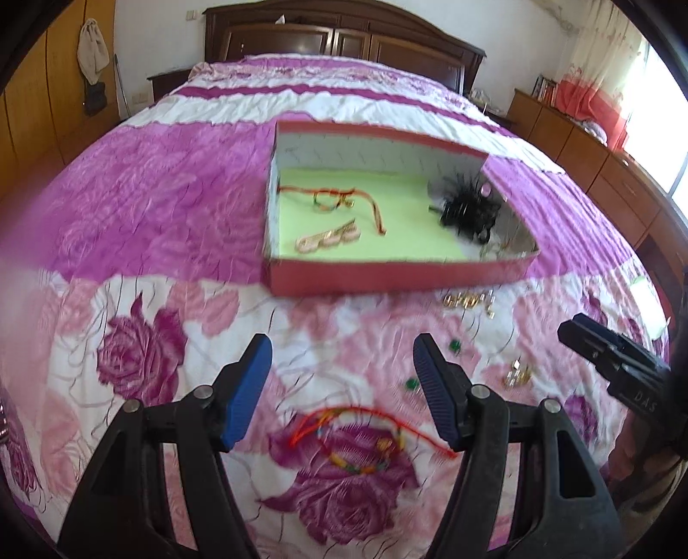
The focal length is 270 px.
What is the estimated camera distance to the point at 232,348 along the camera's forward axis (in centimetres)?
16.4

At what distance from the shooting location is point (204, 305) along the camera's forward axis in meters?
0.18

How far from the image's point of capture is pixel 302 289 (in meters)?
0.20

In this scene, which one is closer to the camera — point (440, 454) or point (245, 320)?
point (440, 454)

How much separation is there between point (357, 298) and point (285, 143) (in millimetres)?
179

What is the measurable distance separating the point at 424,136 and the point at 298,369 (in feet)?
0.90

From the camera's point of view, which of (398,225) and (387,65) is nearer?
(398,225)

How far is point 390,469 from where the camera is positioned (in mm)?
127

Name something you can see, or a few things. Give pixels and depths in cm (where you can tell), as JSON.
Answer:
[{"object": "bed", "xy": [142, 207], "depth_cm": 22.8}, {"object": "red cord bracelet", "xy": [366, 443]}, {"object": "black feather hairpiece", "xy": [471, 209], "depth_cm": 27.6}, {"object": "red knotted cord", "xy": [342, 199]}, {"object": "red box", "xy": [387, 277], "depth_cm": 19.9}, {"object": "pink hair clip", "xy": [329, 239], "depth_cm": 24.1}]

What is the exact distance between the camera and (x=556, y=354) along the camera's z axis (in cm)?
19.6

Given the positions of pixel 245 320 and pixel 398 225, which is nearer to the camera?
pixel 245 320

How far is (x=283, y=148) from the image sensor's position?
0.853 ft

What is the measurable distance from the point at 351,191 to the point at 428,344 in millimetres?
203

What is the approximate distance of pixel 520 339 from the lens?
20.5 centimetres

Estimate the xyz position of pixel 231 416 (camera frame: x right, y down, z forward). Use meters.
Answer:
(-0.032, 0.043, 0.067)

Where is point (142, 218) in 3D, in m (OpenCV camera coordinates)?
(-0.209, -0.059, 0.220)

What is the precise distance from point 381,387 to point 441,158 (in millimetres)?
272

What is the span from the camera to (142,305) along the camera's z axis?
165 millimetres
